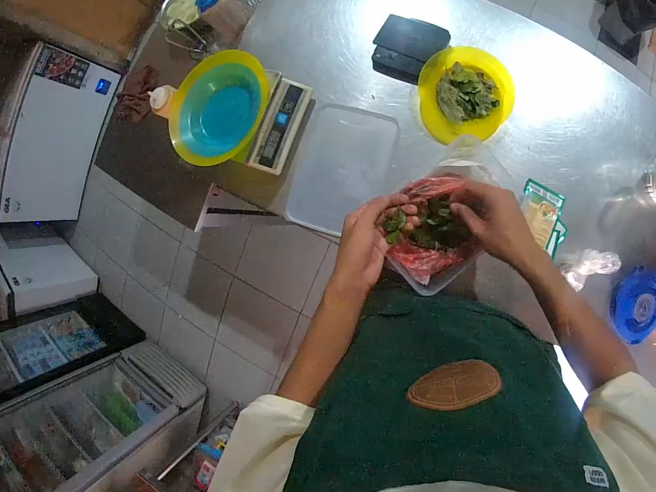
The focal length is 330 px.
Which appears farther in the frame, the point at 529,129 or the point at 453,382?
the point at 529,129

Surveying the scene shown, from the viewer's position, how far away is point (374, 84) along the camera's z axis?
0.579m

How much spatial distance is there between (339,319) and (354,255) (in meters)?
0.086

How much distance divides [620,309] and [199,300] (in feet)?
6.028

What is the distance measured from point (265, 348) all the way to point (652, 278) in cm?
164.6

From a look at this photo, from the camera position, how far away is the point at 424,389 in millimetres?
264

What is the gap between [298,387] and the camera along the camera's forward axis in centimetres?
43.2

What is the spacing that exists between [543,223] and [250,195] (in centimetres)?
63.1

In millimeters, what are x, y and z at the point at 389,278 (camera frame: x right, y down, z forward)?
(112, 59, 601)

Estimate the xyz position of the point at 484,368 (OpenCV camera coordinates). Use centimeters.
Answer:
(14.0, 11.5, 26.6)

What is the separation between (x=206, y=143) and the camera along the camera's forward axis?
55.5 cm

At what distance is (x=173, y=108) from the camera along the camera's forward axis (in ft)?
1.895

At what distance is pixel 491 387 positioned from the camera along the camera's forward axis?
23.9 cm

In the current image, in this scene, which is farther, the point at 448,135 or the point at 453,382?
the point at 448,135

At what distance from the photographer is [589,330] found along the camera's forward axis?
1.019ft

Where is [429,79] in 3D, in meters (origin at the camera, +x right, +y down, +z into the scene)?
(0.172, -0.305, 0.529)

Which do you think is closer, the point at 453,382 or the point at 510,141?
the point at 453,382

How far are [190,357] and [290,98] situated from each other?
1.711 m

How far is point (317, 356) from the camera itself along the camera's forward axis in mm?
428

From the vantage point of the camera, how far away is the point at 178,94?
1.886 feet

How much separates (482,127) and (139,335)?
216.1 centimetres
